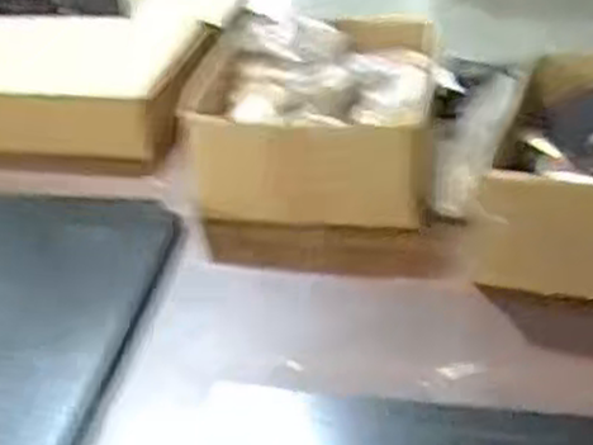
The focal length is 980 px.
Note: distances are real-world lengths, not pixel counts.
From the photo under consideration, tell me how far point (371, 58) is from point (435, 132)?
0.153m

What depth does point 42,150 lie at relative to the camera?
4.472ft

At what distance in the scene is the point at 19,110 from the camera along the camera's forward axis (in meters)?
1.341

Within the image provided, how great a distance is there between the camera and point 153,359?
0.828m

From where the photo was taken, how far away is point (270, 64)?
115.4cm

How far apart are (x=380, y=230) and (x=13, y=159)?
608 millimetres

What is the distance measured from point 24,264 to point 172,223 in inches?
5.98

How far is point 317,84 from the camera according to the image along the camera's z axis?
1134 mm

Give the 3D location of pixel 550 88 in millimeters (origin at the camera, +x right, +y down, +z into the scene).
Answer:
(270, -143, 1051)

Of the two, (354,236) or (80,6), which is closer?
(354,236)

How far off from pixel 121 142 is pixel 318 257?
0.519 m

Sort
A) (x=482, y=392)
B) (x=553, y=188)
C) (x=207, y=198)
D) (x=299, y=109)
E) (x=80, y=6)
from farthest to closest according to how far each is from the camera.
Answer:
1. (x=80, y=6)
2. (x=299, y=109)
3. (x=207, y=198)
4. (x=553, y=188)
5. (x=482, y=392)

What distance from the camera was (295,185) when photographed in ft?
3.238

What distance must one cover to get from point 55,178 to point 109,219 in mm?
422

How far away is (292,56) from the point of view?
1161mm

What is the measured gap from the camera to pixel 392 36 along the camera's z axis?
1.161 metres

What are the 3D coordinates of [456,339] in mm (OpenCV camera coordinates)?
(138, 100, 846)

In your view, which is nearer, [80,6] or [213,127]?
[213,127]

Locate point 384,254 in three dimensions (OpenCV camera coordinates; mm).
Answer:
(89, 32, 988)

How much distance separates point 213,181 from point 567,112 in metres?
0.377

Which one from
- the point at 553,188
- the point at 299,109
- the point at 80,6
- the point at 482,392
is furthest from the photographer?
the point at 80,6

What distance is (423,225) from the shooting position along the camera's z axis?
0.977m

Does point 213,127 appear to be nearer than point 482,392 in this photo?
No
